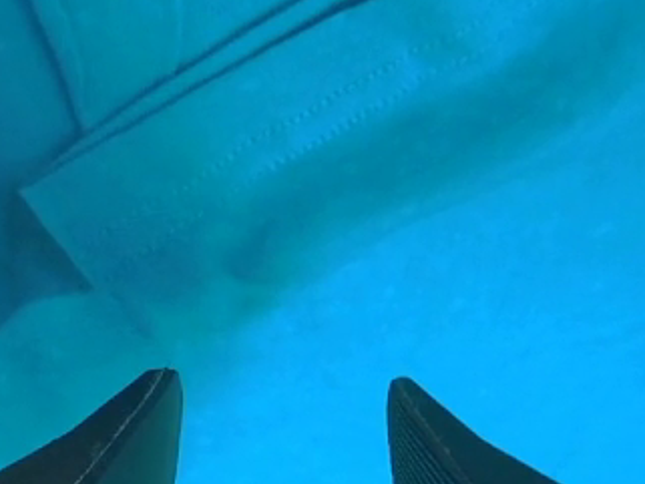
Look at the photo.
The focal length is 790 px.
Could you estimate how far the spot at pixel column 201, row 39 is from the camera in cm? Roughly is fine. Don't use digits. Fourteen centimetres
Which one's nearer, the spot at pixel column 3, row 250 or the spot at pixel column 408, row 404? The spot at pixel column 408, row 404
Tell me how far into the scene the spot at pixel column 169, row 199 sits, measured from the camera. I need it in cm. Roughly is fine. Don't use digits. Fifteen centimetres
Give me the range from the camera to the spot at pixel column 75, row 316. I need it in cm. Roughly is fine. Don't use digits. Sixteen centimetres
